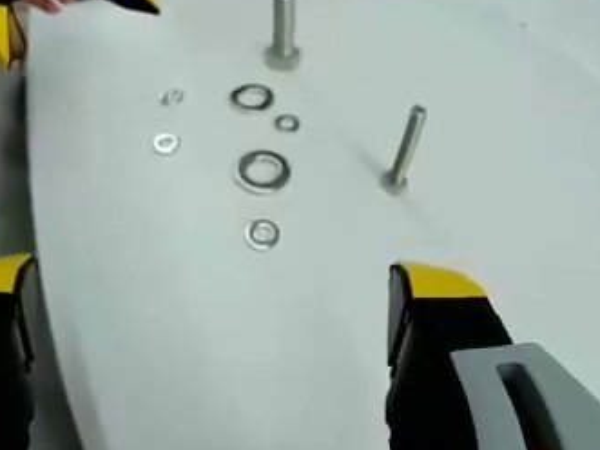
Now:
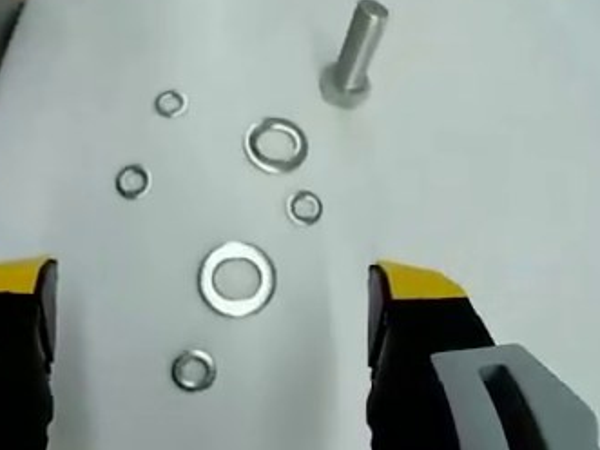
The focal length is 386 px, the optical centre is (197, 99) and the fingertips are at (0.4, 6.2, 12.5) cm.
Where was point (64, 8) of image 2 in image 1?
[63, 68]
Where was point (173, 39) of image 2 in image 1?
[157, 63]
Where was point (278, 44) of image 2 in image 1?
[229, 48]
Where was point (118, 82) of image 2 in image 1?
[127, 98]
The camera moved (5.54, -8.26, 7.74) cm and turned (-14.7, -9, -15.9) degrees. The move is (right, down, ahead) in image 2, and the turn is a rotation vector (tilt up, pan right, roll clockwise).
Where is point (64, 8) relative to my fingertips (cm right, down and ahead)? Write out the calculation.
Match in image 1: (63, 68)
Lens distortion: small
Without the rotation = (63, 68) rotated by (14.7, 9, 15.9) degrees = (149, -61)
Parallax in x = 149 - 64 = 85 px
Pixels from centre = 149 - 197 = -48 px
Depth = (focal length · move right - pixels from centre · move ahead) / parallax = (386 · 5.54 - (-48) · 7.74) / 85 = (2138.44 - (-371.52)) / 85 = 2509.96 / 85 = 29.5 cm
Right of the camera ≈ -10.8 cm
Down from the camera ≈ -7.4 cm
From the fingertips = (right, down, depth) - fingertips = (-10.8, -7.4, 29.5) - (0.4, 6.2, 12.5) = (-11.2, -13.6, 17.0) cm
Between the fingers? no
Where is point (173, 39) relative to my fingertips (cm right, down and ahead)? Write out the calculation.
Match in image 1: (157, 63)
Lens distortion: small
Without the rotation = (157, 63) rotated by (14.7, 9, 15.9) degrees = (243, -42)
Parallax in y = -42 - 39 = -81 px
Pixels from centre = -42 - 99 = -141 px
Depth = (focal length · move down - pixels from centre · move ahead) / parallax = (386 · (-8.26) - (-141) · 7.74) / (-81) = (-3188.36 - (-1091.34)) / (-81) = -2097.02 / (-81) = 25.9 cm
Right of the camera = (x - centre x) · depth / focal length = (173 - 197) · 25.9 / 386 = -1.6 cm
Down from the camera = (y - centre y) · depth / focal length = (39 - 99) · 25.9 / 386 = -4.0 cm
From the fingertips = (right, down, depth) - fingertips = (-1.6, -4.0, 25.9) - (0.4, 6.2, 12.5) = (-2.0, -10.2, 13.4) cm
Between the fingers? no
